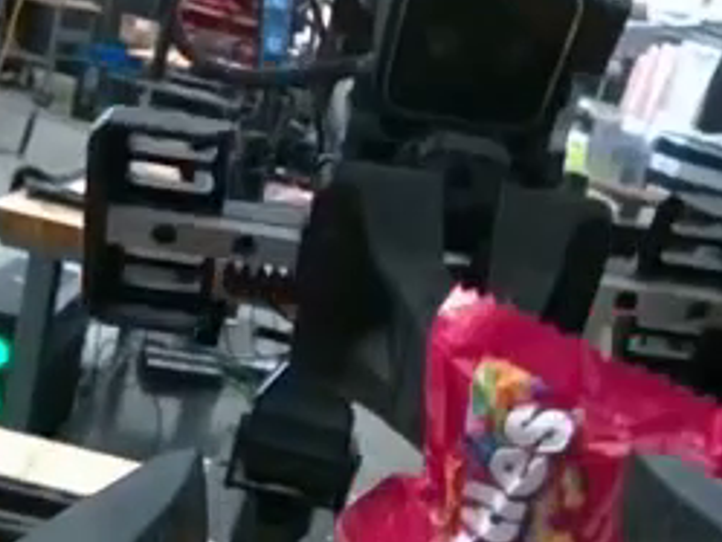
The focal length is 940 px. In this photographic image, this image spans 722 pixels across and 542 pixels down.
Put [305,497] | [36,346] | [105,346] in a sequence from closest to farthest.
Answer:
[305,497] < [36,346] < [105,346]

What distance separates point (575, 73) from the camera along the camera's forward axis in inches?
9.95

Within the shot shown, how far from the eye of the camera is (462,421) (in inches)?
6.50

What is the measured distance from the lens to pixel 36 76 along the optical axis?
567.6 cm

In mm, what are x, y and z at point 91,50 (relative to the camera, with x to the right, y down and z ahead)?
(-1586, -1285, 5566)

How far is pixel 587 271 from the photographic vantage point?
234 mm

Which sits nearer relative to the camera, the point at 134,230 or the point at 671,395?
the point at 671,395

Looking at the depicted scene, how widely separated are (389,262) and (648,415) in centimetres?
7.8

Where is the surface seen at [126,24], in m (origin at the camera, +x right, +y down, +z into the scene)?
(-1.349, -1.403, 5.448)

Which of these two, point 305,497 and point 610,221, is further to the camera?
point 305,497

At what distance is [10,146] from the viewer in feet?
19.128

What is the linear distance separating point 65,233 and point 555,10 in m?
1.552

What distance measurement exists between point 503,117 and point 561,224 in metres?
0.039

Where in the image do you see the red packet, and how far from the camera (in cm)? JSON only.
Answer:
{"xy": [523, 528], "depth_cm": 15.7}

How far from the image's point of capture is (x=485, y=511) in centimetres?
15.9

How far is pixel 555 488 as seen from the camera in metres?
0.154

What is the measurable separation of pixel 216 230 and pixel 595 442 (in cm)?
12.0

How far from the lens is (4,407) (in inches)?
84.73
